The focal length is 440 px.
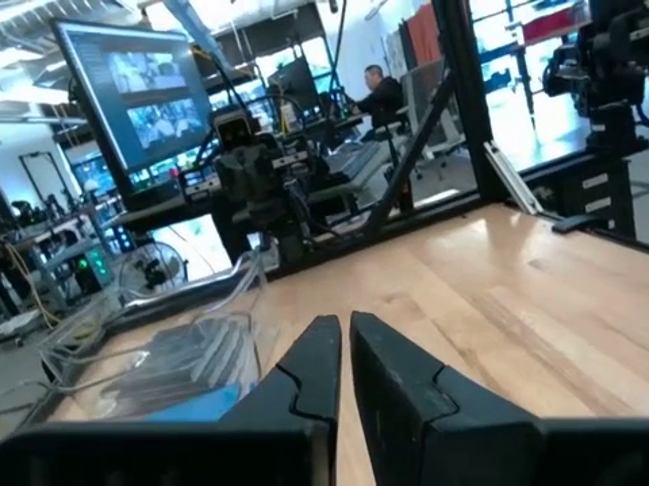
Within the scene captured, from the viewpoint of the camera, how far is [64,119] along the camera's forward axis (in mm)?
4602

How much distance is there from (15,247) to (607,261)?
428.7 centimetres

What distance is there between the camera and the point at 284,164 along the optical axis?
1.971 ft

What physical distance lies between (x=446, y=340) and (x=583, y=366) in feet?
0.396

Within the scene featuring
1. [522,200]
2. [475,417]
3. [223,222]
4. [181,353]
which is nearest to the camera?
[475,417]

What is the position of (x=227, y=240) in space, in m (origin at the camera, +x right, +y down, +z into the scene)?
(-0.260, -0.005, 1.159)

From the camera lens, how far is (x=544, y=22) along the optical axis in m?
3.627

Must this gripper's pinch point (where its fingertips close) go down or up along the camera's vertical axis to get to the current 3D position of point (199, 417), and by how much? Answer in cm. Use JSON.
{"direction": "down", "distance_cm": 13.0}

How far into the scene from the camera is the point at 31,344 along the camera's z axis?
3.500 meters

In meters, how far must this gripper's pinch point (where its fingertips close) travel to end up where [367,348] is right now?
0.022

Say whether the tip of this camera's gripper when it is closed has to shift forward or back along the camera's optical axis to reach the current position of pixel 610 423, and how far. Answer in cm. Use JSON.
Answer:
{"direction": "back", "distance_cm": 7.3}

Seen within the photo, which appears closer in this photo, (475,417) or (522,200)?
(475,417)

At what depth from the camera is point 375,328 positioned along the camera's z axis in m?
0.095

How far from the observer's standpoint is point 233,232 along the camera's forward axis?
1.148 meters

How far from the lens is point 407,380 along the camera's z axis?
71mm

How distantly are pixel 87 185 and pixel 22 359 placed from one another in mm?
2101

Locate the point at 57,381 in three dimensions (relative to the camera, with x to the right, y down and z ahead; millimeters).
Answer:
(-389, 202, 609)

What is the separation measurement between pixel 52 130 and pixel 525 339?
5548mm

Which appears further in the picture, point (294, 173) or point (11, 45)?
point (11, 45)

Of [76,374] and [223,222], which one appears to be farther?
[223,222]

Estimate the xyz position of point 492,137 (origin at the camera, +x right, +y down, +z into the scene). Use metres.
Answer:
(0.274, -0.174, 0.734)

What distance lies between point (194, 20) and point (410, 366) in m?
4.909

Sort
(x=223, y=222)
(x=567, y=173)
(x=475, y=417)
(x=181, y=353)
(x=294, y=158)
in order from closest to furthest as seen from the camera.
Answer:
(x=475, y=417) < (x=181, y=353) < (x=294, y=158) < (x=567, y=173) < (x=223, y=222)

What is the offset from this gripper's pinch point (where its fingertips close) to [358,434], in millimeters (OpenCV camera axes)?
(23, 133, 242)

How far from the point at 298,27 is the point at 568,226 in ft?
15.425

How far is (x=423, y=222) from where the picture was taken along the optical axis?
778 mm

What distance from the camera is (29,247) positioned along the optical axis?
3.725 metres
